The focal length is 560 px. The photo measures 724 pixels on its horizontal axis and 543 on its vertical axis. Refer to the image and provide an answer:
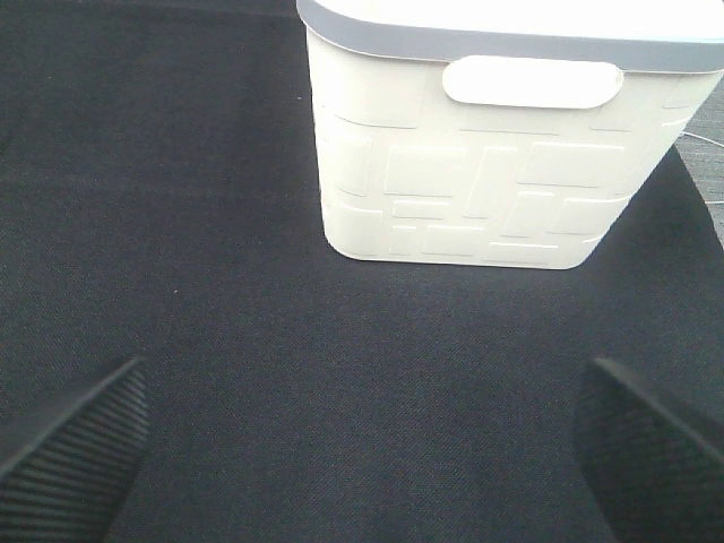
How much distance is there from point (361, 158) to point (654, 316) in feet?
0.782

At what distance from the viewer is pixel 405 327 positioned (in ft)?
1.262

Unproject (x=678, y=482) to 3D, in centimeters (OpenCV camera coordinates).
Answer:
(4.6, 3.4, 8.3)

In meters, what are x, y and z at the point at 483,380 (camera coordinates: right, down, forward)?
(0.078, 0.082, 0.364)

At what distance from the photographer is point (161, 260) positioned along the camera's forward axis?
40.8 centimetres

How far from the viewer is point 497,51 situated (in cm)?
27.3

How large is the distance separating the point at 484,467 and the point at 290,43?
0.448 m

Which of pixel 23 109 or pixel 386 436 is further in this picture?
pixel 23 109

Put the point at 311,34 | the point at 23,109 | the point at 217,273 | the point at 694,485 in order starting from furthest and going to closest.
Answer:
the point at 23,109
the point at 217,273
the point at 311,34
the point at 694,485

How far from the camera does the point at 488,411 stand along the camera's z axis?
1.152 ft

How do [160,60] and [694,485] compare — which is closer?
[694,485]

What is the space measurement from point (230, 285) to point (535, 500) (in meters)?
0.236

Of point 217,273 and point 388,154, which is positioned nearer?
point 388,154

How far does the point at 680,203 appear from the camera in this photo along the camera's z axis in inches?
18.58

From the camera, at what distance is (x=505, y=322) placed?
1.284 ft

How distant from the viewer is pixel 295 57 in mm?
569

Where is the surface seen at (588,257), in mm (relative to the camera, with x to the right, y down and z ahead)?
(172, 4, 431)

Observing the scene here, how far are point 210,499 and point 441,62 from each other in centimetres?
26.1

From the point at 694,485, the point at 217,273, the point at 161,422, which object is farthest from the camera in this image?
the point at 217,273

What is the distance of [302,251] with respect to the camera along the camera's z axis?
0.420 metres

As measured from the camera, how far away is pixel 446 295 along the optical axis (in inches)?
15.84

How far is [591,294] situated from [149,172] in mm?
353

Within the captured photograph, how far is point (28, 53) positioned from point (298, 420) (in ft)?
1.492
